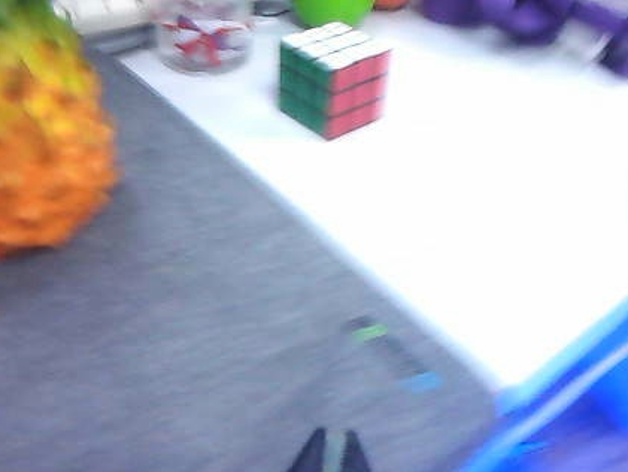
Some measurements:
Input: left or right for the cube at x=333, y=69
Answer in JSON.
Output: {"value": "left"}
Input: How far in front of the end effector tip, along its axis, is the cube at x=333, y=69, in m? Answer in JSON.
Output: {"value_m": 0.351}
